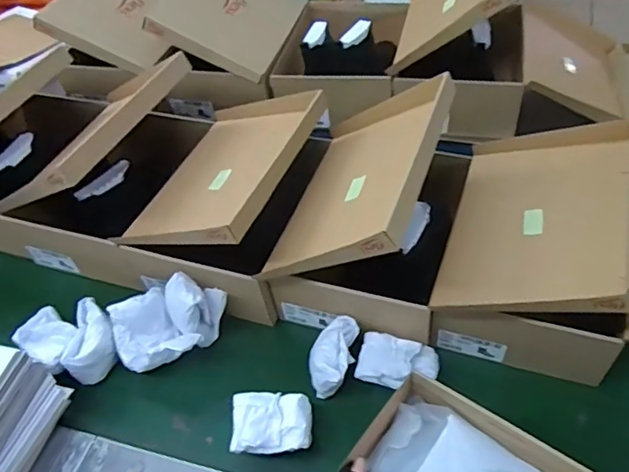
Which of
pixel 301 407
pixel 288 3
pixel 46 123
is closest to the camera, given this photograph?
pixel 301 407

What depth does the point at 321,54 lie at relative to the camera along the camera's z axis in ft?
3.85

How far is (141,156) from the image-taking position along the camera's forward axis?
125.7 cm

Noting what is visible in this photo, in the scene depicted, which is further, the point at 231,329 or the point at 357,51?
the point at 357,51

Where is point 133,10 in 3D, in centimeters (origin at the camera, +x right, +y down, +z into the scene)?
(-42.3, -52.6, 131.2)

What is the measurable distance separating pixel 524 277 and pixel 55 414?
71.2 cm

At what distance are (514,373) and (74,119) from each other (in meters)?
0.94

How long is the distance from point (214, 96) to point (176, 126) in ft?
0.77

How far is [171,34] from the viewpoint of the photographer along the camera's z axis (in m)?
1.18

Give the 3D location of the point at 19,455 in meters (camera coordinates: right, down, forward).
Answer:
(-0.395, 0.295, 0.736)

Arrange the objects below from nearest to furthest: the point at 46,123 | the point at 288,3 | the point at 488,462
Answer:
1. the point at 488,462
2. the point at 46,123
3. the point at 288,3

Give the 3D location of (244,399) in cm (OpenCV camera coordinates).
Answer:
(-9.6, 22.9, 75.1)

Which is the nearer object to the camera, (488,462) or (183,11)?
(488,462)

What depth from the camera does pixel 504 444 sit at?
610mm

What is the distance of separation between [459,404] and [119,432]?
20.20 inches

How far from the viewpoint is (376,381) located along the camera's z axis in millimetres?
772

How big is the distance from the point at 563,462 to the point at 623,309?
0.19 meters

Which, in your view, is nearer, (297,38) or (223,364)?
(223,364)

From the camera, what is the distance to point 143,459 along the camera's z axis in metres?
0.74

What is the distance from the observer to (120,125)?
91.2cm

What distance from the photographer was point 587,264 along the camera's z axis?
0.76 m

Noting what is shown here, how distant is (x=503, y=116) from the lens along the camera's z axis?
1060 mm

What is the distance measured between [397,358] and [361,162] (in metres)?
0.31
